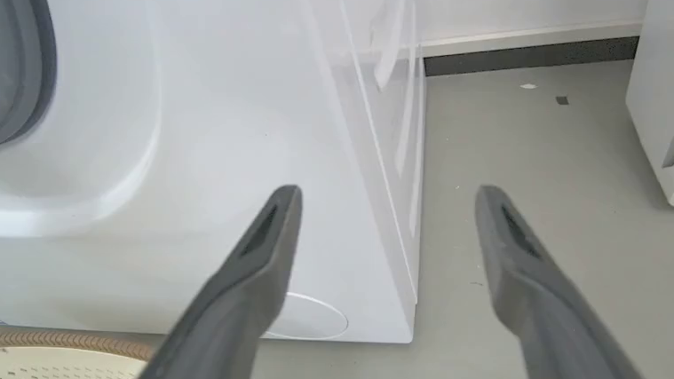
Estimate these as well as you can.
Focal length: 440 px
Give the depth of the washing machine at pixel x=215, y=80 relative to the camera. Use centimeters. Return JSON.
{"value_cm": 23}
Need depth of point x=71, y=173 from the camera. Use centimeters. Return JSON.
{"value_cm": 35}
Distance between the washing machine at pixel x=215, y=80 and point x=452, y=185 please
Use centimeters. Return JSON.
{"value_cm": 45}
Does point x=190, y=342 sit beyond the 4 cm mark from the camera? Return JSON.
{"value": true}
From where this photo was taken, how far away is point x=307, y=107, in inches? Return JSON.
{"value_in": 9}
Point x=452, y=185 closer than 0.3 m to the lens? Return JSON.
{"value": false}
